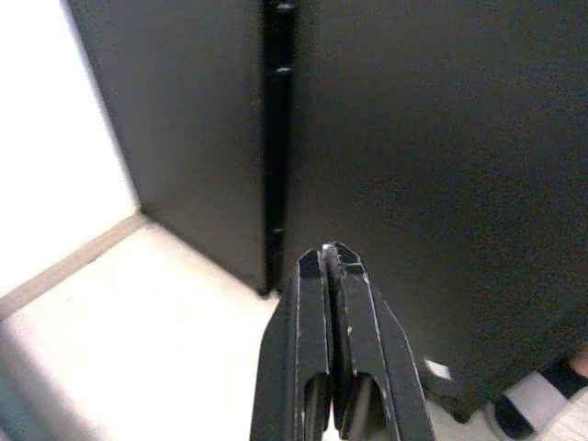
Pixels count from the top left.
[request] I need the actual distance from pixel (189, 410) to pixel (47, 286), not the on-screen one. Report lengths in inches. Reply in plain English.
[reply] A string stretched from pixel (189, 410) to pixel (47, 286) would measure 20.0 in.
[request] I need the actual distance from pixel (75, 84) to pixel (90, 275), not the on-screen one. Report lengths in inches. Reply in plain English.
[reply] A string stretched from pixel (75, 84) to pixel (90, 275) would measure 19.2 in.
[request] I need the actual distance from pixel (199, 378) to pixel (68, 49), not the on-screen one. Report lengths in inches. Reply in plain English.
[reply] A string stretched from pixel (199, 378) to pixel (68, 49) would measure 29.3 in.
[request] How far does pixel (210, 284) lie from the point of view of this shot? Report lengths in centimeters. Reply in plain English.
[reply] The range from the camera to pixel (210, 284) is 100.8 cm.
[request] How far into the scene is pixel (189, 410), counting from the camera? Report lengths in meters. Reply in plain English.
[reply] From the lens, pixel (189, 410) is about 0.796 m away.
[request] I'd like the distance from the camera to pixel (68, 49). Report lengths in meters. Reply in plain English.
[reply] Pixel (68, 49) has a depth from the camera of 0.755 m.
